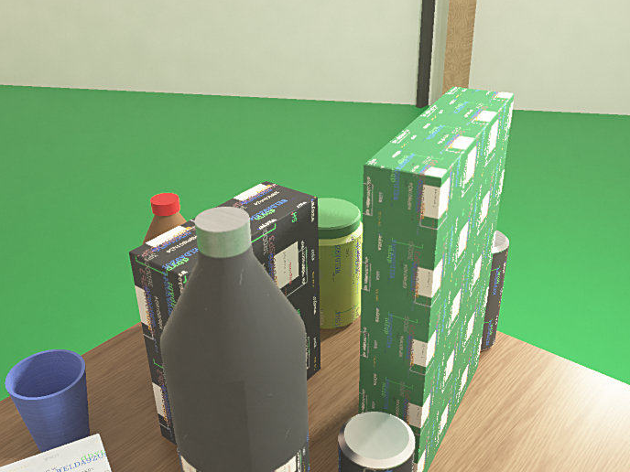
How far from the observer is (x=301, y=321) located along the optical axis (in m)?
0.41

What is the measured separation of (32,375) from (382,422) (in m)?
0.35

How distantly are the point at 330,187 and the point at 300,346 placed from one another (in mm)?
2451

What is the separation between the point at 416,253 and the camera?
0.47 m

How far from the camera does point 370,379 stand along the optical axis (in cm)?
54.3

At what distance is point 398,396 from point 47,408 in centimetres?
30.8

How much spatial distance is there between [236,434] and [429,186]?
7.79 inches

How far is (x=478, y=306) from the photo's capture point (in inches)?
25.76

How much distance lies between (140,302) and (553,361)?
0.45 meters

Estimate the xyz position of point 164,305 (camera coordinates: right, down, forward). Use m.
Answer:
(-0.123, 0.056, 0.547)

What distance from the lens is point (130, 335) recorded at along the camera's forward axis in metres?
0.79

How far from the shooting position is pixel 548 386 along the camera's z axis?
2.306 ft

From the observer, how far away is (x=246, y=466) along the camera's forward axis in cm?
40.2

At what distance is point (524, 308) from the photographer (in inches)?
80.38

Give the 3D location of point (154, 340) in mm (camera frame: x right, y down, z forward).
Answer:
(-139, 91, 581)

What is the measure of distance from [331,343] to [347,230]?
5.34 inches

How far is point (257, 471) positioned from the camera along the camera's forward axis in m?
0.41

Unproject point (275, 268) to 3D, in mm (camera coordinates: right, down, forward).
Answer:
(-36, 29, 608)
